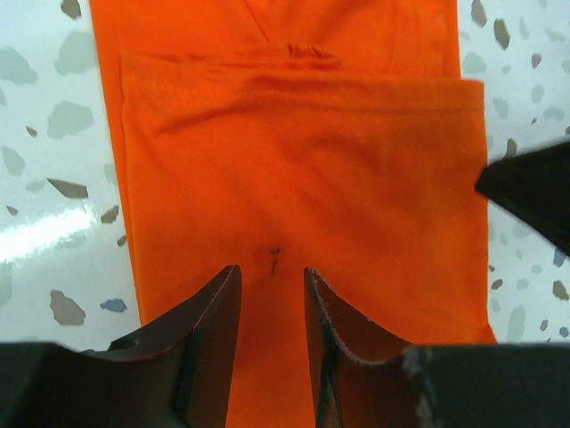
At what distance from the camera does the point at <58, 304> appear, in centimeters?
about 16.6 cm
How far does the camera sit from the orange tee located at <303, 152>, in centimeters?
about 18.9 cm
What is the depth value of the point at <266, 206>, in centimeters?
about 18.4 cm
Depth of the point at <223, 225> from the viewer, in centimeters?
about 17.9 cm
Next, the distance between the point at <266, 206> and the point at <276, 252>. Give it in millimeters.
about 25 mm
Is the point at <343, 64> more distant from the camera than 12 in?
nope
